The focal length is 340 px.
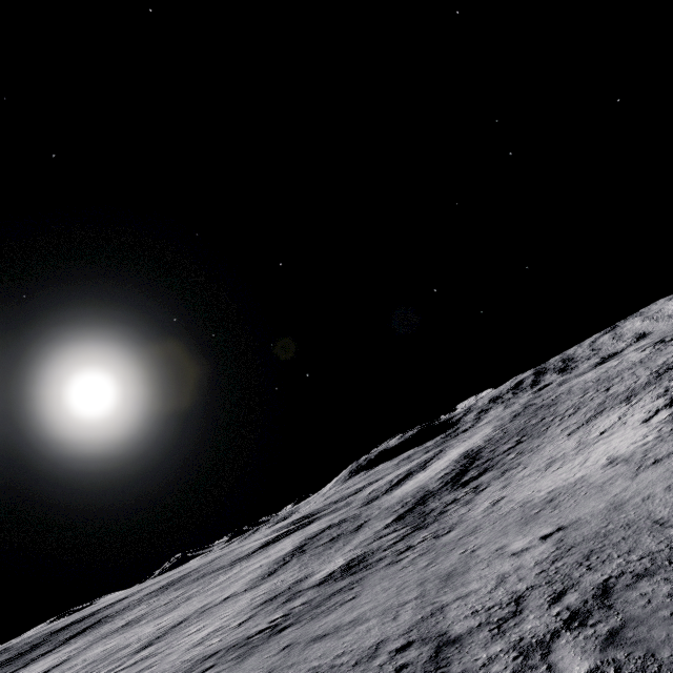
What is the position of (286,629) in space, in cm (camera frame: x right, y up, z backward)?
(-207, -1215, -1396)

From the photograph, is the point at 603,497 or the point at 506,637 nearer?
the point at 506,637

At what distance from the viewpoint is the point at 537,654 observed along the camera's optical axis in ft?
22.2

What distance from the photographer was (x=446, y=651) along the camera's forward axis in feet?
26.7

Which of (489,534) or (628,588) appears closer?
(628,588)

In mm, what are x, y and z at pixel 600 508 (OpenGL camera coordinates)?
(9388, -6103, -11945)

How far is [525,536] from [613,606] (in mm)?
5939

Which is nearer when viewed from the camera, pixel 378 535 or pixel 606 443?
pixel 606 443

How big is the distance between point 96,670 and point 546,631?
30519 millimetres

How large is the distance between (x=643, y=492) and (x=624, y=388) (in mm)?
23264

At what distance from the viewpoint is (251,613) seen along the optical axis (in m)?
18.7

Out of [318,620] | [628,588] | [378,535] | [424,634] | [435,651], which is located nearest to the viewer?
[628,588]

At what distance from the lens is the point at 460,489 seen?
26.7 meters

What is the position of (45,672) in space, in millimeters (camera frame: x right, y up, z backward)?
(-28325, -32730, -32781)

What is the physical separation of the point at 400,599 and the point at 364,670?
3.73 meters

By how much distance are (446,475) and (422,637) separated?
26.5m

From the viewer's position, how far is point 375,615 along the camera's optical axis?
11672 mm

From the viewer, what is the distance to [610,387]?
1284 inches

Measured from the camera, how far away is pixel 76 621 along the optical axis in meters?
60.2

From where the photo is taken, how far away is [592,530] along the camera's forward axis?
421 inches

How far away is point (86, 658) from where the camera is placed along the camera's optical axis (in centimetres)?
2962

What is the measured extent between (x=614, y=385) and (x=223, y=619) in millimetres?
37874

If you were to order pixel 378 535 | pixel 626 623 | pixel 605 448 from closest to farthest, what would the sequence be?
pixel 626 623 < pixel 605 448 < pixel 378 535
